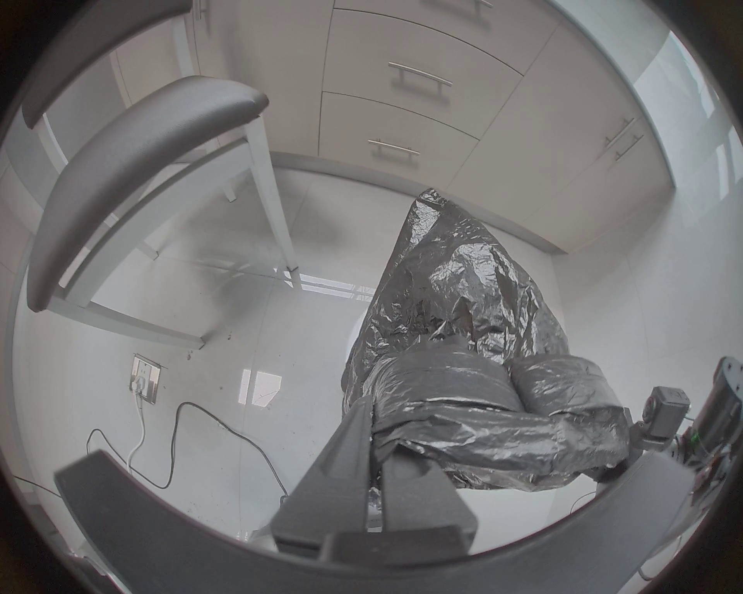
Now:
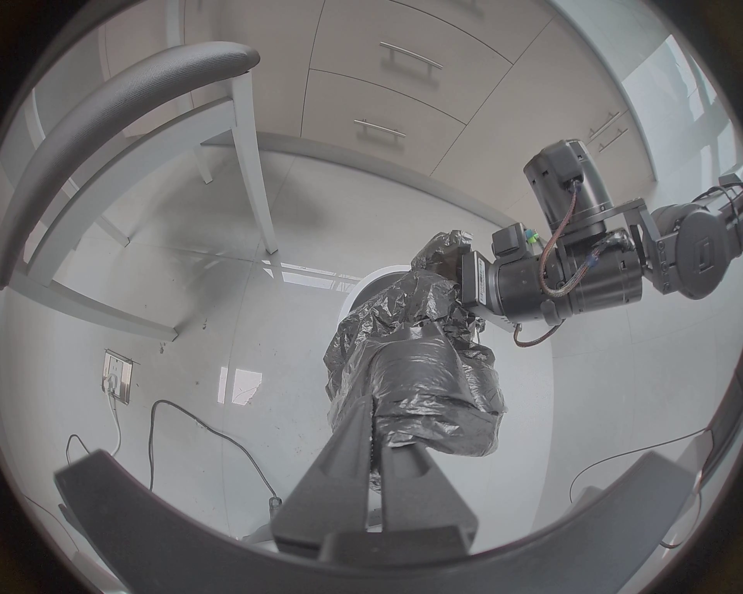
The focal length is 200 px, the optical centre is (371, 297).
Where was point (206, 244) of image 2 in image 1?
[232, 259]
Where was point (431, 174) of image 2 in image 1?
[446, 189]
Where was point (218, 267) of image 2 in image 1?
[242, 281]
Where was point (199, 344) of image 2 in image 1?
[224, 352]
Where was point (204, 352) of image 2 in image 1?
[229, 359]
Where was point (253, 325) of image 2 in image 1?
[274, 336]
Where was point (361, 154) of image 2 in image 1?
[377, 171]
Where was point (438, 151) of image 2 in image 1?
[452, 166]
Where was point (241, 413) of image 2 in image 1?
[260, 417]
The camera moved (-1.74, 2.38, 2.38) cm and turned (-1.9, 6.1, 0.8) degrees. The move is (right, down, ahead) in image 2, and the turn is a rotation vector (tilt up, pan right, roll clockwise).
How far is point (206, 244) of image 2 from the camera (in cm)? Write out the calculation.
Same point in image 1: (232, 259)
Lens distortion: too large to triangulate
Estimated depth ~ 44.1 cm
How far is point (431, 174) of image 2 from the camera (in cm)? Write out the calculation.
Same point in image 1: (446, 189)
Lens distortion: too large to triangulate
Estimated depth ~ 61.9 cm
